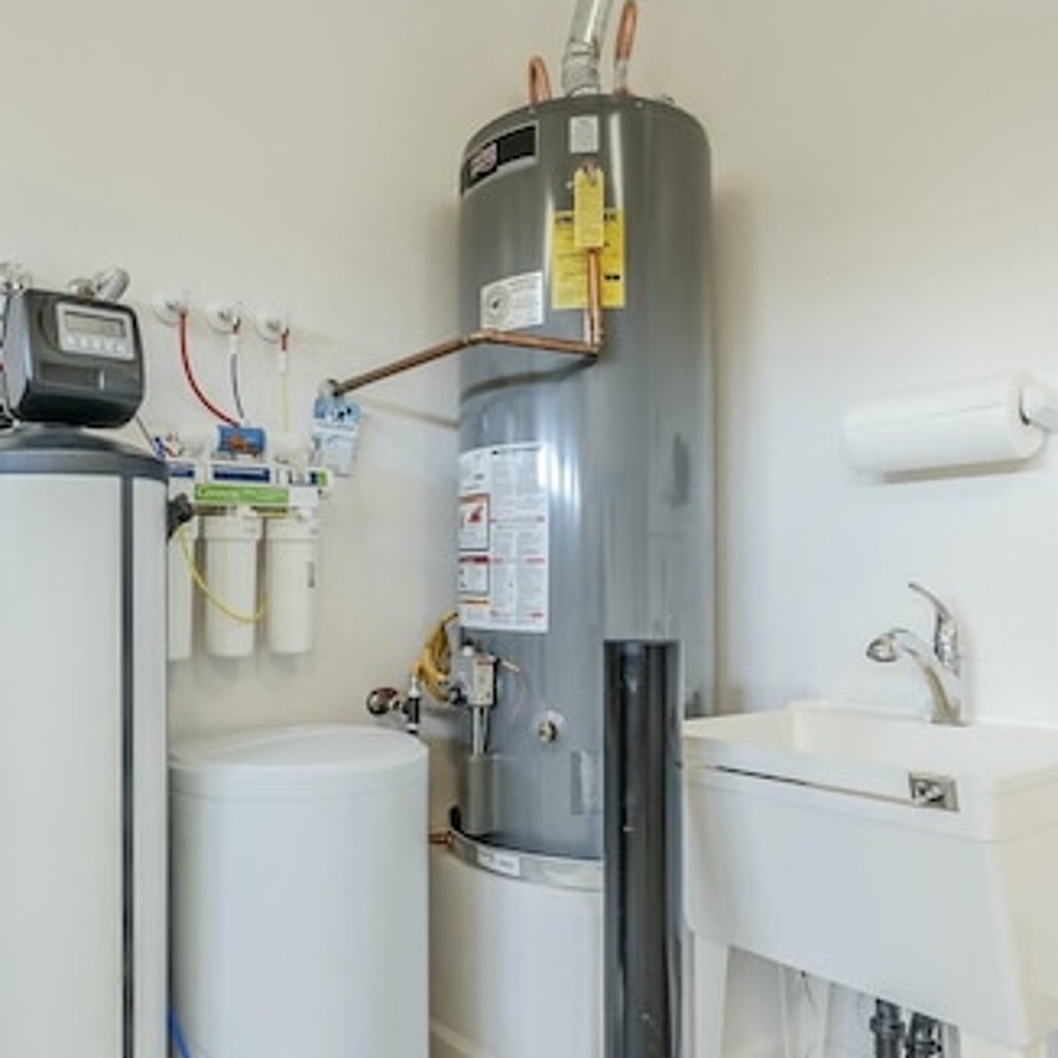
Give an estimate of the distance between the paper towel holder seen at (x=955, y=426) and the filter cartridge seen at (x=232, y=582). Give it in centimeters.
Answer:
About 113.4 centimeters apart.
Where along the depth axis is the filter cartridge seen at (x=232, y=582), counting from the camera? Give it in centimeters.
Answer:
185.6 centimeters.
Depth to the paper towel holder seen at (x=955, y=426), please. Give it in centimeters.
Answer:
Estimated at 164.1 centimeters.
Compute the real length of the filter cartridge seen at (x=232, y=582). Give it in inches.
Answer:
It comes to about 9.5 inches.
